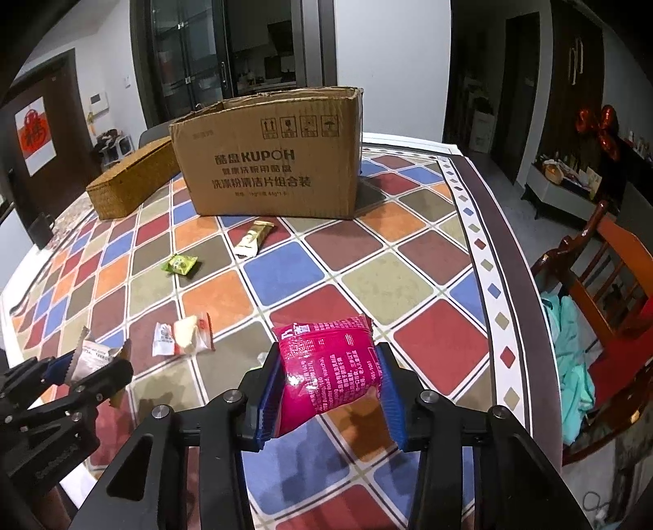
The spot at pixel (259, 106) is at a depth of 20 centimeters.
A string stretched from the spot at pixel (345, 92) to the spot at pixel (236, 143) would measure 18 centimeters.
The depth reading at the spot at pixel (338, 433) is 15 centimeters.
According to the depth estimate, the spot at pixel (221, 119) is 22 centimeters from the camera.
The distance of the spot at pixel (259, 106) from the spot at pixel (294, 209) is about 14 centimeters.
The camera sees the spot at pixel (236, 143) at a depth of 24 centimeters.
